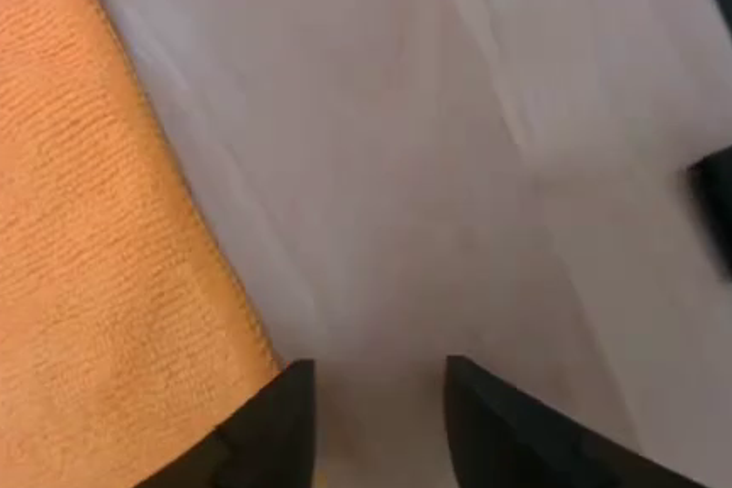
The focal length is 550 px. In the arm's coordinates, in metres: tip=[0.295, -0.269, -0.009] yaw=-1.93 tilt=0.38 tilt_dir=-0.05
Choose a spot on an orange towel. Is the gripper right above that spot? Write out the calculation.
Orange towel: at (27, 346)
Where the gripper would land: (382, 386)
Gap right in the picture ≈ -0.079 m
Gap up in the picture ≈ 0.007 m
Picture right, in the arm's axes = (cos(yaw), sin(yaw)) = (cos(-1.93), sin(-1.93)) = (-0.352, -0.936)
Picture up, in the arm's axes = (-sin(yaw), cos(yaw)) = (0.936, -0.352)
Move = gap right · picture right + gap up · picture up = -0.079 · (-0.352, -0.936) + 0.007 · (0.936, -0.352) = (0.034, 0.071) m
Goal = tip + move = (0.295, -0.269) + (0.034, 0.071) = (0.329, -0.198) m
Distance to move = √(0.034² + 0.071²) = 0.079 m
Lined up (within 0.02 m)? 0.079 ≥ 0.02, so no
